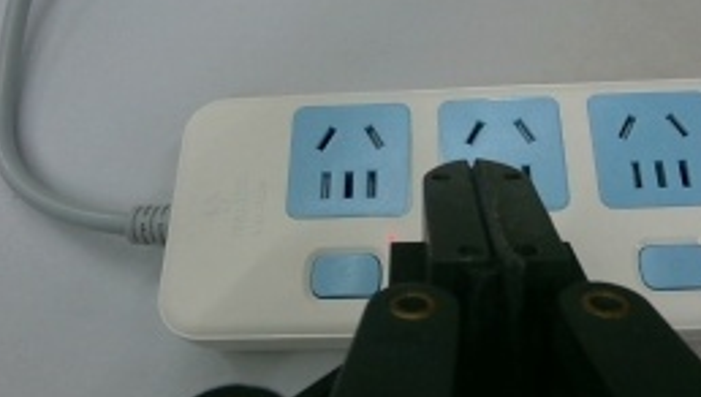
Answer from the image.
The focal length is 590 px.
**Does the camera see the spot at pixel 36,292 at a greater distance than the spot at pixel 338,235?**
Yes

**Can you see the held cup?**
No

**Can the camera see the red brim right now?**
No

**Find the strip and give the pixel.**
243,199

**Which is nearer in depth, the spot at pixel 118,153 or the spot at pixel 237,251?**
Pretty sure it's the spot at pixel 237,251.

